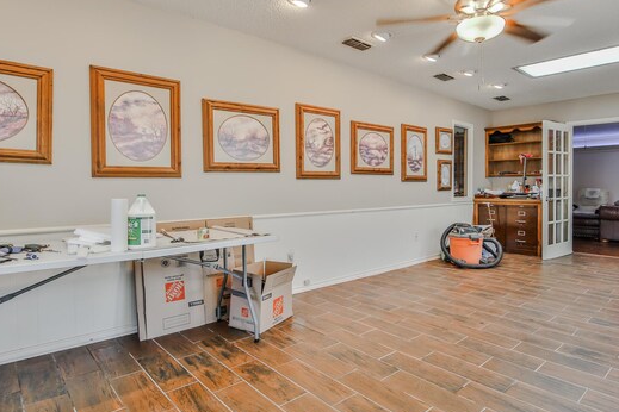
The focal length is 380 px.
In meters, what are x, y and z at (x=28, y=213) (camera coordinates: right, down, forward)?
(-1.90, 0.05, 2.56)

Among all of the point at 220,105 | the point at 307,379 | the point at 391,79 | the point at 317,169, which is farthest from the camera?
the point at 391,79

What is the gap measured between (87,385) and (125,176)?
4.73ft

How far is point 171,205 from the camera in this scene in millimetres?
3158

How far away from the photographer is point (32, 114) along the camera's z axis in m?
2.54

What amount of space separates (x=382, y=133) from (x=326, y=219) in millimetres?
1490

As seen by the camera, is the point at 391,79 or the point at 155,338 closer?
the point at 155,338

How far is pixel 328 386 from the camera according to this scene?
2199 mm

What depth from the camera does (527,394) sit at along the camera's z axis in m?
2.10

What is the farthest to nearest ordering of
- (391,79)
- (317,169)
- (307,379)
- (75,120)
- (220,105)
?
(391,79), (317,169), (220,105), (75,120), (307,379)

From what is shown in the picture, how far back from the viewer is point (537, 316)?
10.9ft

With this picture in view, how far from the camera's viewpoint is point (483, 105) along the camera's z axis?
662cm

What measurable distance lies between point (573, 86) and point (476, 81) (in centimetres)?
148

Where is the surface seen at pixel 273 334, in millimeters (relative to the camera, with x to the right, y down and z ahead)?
(-275, 983, 2950)

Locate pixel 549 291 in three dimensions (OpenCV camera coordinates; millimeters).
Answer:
(2586, 912, 4065)

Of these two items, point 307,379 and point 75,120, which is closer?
point 307,379

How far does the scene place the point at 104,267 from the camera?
2.85 metres

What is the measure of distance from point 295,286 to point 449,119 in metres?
3.89

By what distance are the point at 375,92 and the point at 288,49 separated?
1438 mm

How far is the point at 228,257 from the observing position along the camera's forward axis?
3390mm

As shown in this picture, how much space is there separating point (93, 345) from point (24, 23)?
2289mm

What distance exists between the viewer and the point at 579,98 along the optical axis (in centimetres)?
600

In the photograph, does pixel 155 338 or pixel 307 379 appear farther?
pixel 155 338
